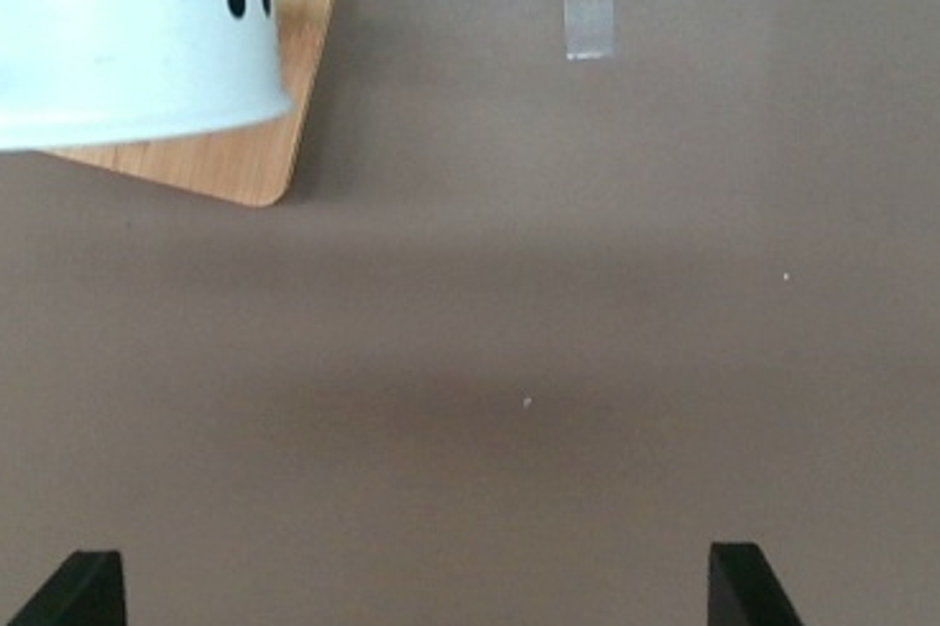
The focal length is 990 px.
Prompt: Moving left or right — which one takes the gripper away from the small pale scrap?
Response: left

Prompt: Judging by the photo, are the gripper fingertips left of the cup or right of it?
Response: right

Prompt: Along the camera's depth axis, is the small pale scrap farther or closer than the cup?
Response: farther

